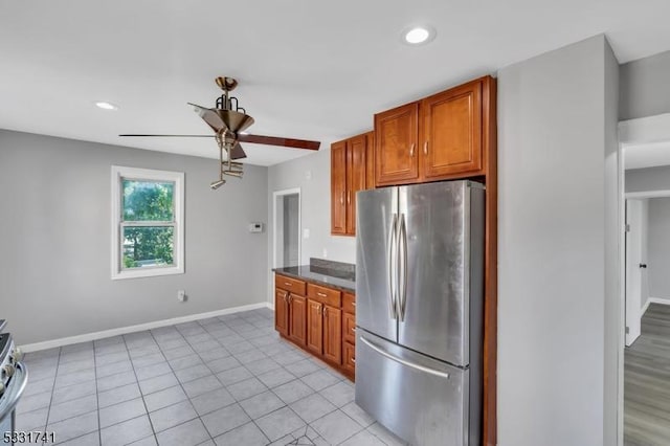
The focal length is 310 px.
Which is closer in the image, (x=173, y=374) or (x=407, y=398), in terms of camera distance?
(x=407, y=398)

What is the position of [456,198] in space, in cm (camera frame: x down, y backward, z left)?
(-15, -187, -74)

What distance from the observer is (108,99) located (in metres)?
2.54

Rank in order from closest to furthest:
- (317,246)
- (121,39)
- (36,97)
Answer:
(121,39), (36,97), (317,246)

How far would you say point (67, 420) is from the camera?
7.76 feet

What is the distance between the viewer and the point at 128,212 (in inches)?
167

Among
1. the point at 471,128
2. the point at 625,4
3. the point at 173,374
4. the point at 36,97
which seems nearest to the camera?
the point at 625,4

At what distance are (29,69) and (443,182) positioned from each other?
2.78 m

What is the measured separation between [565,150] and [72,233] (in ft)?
16.4

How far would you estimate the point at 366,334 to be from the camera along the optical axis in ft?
7.97

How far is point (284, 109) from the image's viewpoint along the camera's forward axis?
2.73 meters

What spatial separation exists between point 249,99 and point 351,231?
1730 mm

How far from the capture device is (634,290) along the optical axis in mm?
4215

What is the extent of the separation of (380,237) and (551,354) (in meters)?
1.22

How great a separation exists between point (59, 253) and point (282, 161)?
311 centimetres

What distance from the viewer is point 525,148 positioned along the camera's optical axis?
1873mm

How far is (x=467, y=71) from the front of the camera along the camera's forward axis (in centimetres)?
200

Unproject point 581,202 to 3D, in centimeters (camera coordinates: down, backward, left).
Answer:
(-11, -168, -133)

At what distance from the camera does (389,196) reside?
224cm

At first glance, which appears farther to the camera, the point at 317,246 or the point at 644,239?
the point at 644,239

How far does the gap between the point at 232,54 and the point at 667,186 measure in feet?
17.8

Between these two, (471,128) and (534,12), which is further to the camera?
(471,128)

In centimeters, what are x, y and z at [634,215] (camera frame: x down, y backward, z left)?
(-11, -445, -431)
